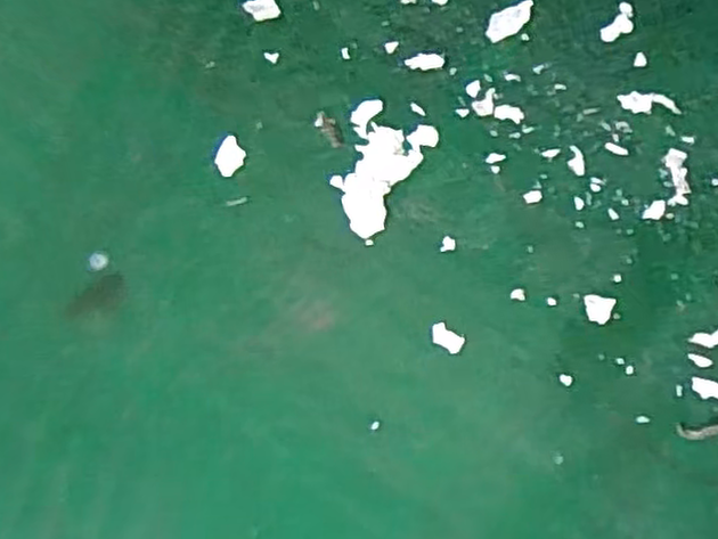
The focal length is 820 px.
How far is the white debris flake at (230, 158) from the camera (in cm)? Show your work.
Endpoints: (221, 140), (240, 168)
True size ≈ 3.0 cm
Size in pixels = √((240 - 221)² + (168 - 140)²) = 34 px
Distance from the camera = focal length · true size / size in pixels = 820 · 3.0 / 34 = 72.4 cm
